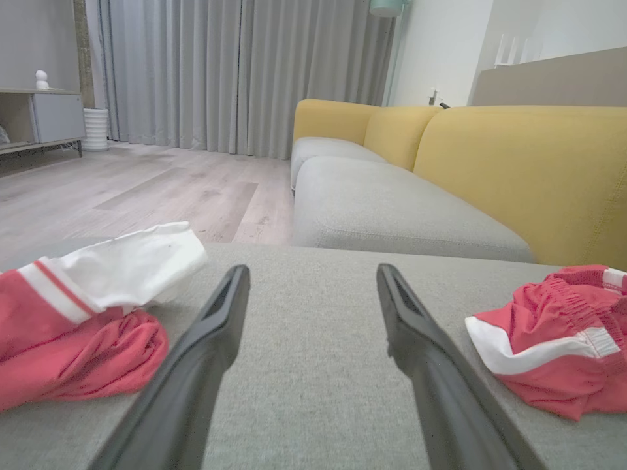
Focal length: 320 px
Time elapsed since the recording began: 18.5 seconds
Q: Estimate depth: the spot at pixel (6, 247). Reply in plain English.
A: The camera is 1.09 m from the spot at pixel (6, 247).
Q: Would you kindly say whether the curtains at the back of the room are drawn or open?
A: The curtains are drawn closed.
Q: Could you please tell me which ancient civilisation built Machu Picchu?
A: The Inca
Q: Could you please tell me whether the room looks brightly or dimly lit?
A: The room looks brightly lit.
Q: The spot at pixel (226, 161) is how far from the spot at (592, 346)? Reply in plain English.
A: I get 3.16 m.
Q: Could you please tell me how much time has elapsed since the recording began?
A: 18.5 seconds have elapsed since the recording began.
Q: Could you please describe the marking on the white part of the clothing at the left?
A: It has a red stripe running across it.
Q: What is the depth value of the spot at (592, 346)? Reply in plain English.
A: I'd say 0.23 m.
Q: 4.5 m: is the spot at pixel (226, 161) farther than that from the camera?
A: No
